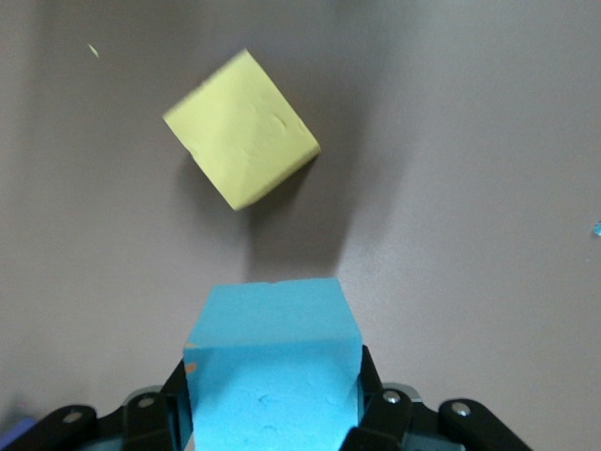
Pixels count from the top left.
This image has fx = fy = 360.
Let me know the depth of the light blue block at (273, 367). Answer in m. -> 0.120 meters
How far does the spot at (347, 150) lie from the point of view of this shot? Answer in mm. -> 247 millimeters
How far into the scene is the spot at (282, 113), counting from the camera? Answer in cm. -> 18.8 centimeters
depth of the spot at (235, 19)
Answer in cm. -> 23.7 centimeters
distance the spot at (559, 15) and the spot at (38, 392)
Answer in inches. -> 18.2 inches
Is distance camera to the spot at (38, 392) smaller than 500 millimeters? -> yes
